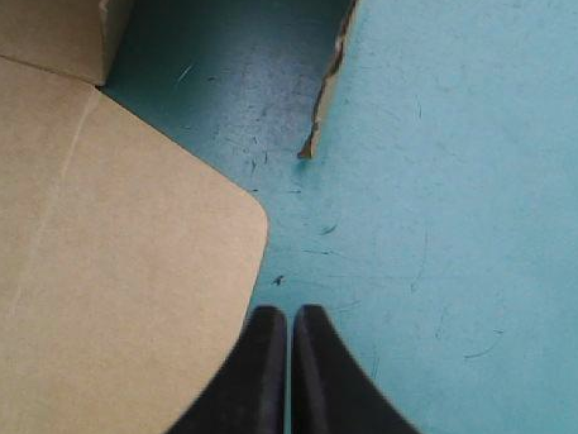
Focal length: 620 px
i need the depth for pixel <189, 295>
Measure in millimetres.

The z-distance from the camera to pixel <189, 295> is 281 mm.

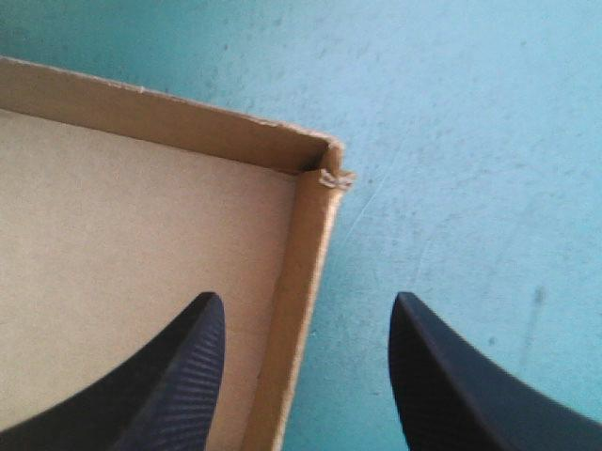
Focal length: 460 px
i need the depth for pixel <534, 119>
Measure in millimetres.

The z-distance from the camera to pixel <534, 119> is 272 mm.

